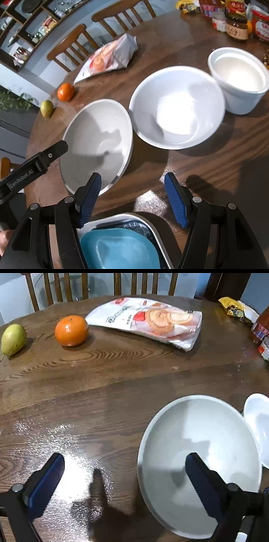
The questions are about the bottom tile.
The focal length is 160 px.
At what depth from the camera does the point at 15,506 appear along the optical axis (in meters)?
0.048

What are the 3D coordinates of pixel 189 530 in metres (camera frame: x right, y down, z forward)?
(0.048, 0.104, 0.098)

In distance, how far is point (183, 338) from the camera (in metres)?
0.244

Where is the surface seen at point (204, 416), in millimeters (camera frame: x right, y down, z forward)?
(81, 10, 172)

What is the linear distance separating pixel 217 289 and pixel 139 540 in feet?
12.956

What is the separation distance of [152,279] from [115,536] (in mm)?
1135

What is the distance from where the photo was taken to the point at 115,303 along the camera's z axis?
0.324m

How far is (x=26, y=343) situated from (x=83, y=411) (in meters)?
0.224

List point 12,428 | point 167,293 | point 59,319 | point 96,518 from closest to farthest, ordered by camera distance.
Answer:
point 96,518, point 12,428, point 59,319, point 167,293

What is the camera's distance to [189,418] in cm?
17.1

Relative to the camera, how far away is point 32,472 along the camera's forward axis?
0.505 ft

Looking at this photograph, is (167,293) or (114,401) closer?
(114,401)

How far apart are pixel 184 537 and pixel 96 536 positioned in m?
0.105

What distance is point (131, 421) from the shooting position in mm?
203

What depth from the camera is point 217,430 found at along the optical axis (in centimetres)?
17.5

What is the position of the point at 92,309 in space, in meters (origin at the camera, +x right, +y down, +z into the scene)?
(-0.103, -0.250, 0.334)

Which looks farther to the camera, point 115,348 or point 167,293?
point 167,293

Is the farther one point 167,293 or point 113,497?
point 167,293

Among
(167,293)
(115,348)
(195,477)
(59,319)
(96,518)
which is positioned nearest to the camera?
(195,477)

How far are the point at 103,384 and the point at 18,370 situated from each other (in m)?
0.170

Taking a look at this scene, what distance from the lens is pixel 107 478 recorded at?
0.165 m

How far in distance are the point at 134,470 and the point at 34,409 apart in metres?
0.163

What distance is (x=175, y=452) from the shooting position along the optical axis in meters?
0.176
